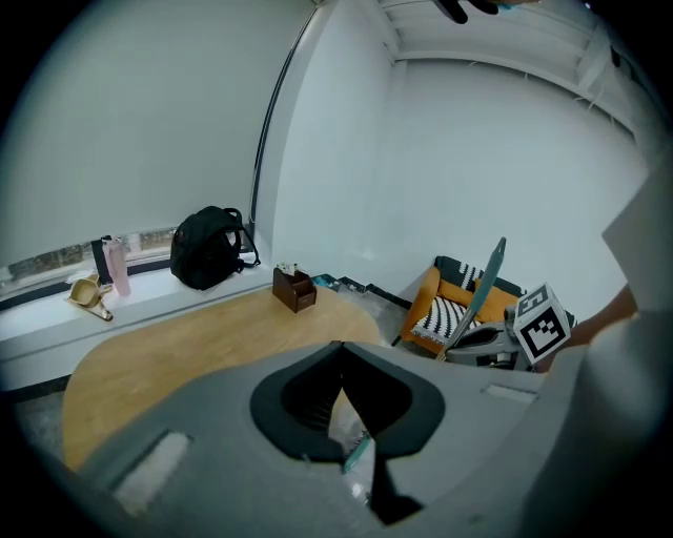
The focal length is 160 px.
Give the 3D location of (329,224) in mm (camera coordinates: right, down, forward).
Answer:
(-59, -329, 1213)

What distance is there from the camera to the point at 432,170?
3.798 ft

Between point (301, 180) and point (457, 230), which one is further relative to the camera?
point (457, 230)

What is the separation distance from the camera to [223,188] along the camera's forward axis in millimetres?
746

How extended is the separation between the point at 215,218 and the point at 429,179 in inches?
62.69

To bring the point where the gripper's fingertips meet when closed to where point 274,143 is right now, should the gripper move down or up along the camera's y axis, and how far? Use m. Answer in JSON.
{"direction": "up", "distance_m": 0.761}

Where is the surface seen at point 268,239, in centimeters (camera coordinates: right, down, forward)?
(-41.3, -16.6, 90.9)

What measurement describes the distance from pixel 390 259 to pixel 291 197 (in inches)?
43.37

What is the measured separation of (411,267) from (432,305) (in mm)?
573

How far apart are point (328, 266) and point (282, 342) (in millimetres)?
1040

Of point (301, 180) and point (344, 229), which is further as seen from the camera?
point (344, 229)

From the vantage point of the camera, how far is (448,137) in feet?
3.265

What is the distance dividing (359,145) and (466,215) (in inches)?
41.76

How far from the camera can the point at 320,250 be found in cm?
124.9

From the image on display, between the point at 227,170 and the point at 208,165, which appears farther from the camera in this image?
the point at 227,170

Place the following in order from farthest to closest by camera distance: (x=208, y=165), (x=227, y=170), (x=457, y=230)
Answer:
(x=457, y=230) → (x=227, y=170) → (x=208, y=165)

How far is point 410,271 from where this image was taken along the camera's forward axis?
145.7cm

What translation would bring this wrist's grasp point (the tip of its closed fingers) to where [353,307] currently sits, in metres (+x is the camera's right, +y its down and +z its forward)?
(0.062, 0.118, 0.545)

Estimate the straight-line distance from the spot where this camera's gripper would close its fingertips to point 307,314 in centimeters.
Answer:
47.4

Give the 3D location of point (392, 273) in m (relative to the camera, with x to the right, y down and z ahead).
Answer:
(0.563, 0.073, 1.566)

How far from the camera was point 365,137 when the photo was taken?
111.3 centimetres

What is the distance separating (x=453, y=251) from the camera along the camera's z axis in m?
1.201

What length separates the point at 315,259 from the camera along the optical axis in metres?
1.248

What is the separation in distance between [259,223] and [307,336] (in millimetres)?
811

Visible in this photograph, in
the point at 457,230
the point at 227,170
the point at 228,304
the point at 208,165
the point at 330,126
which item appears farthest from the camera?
the point at 457,230

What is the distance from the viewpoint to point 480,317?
0.813 meters

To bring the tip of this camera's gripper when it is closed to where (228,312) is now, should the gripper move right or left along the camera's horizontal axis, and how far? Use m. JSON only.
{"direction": "left", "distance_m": 0.369}
